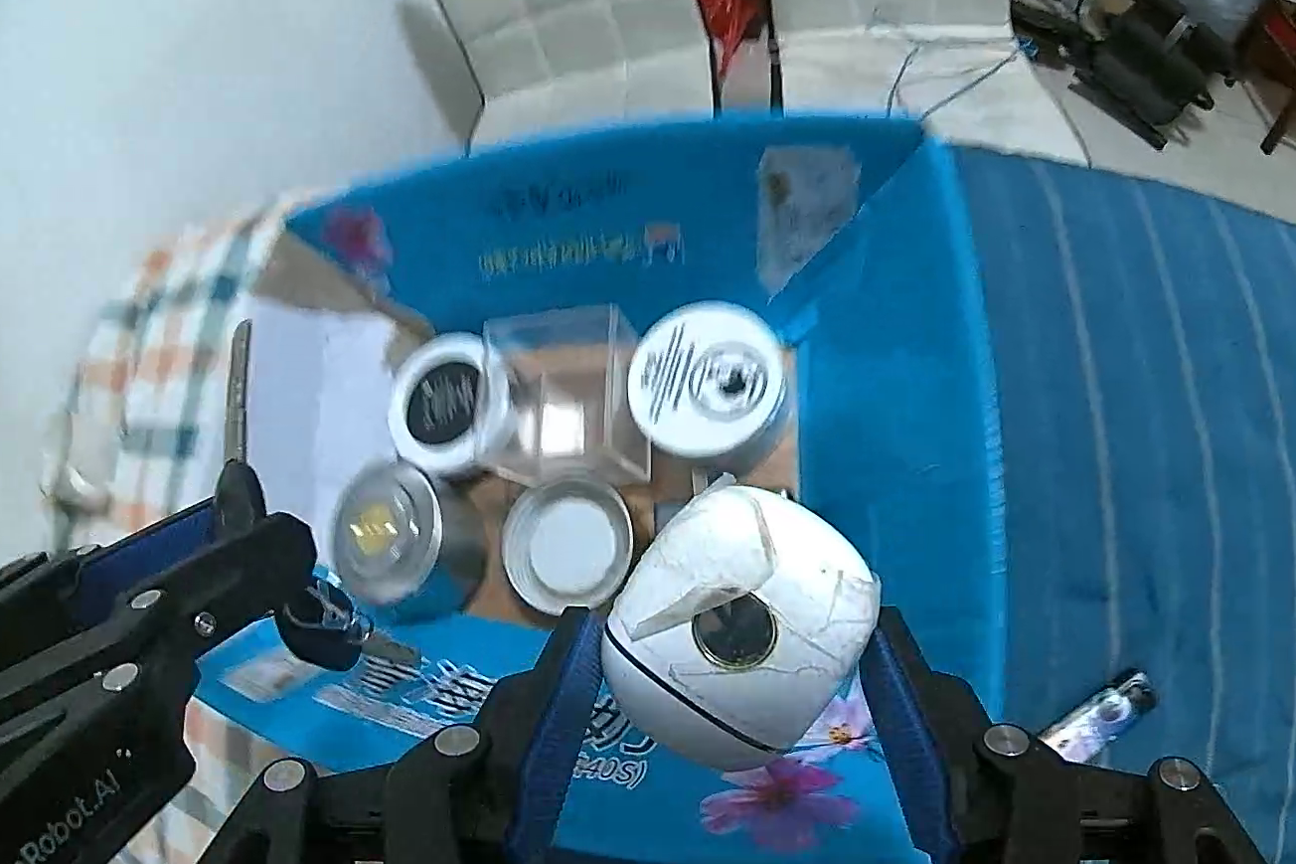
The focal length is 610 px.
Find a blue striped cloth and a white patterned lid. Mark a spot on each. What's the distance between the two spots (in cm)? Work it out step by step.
Blue striped cloth: at (1180, 435), depth ≈ 25.6 cm
White patterned lid: at (709, 384), depth ≈ 25.3 cm
Difference across the image ≈ 24.4 cm
Depth difference = 25.6 - 25.3 = 0.3 cm
Total distance = sqrt(difference across the image^2 + depth difference^2) = sqrt(24.4^2 + 0.3^2) = 24.4 cm
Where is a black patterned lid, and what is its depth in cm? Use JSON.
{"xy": [445, 401], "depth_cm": 28.8}
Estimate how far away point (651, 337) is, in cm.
26.4
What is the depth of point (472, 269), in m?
0.281
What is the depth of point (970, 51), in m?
0.735
